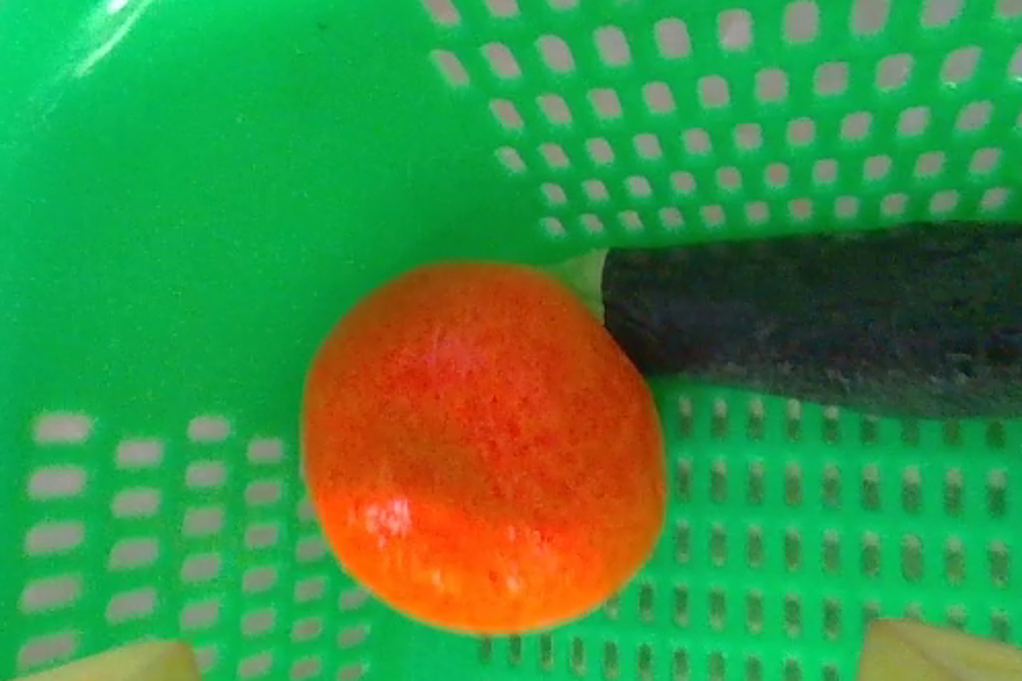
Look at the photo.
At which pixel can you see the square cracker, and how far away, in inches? This image doesn't seem to have a square cracker in it.
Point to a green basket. (198, 87)
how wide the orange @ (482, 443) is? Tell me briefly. Probably around 2.2 inches.
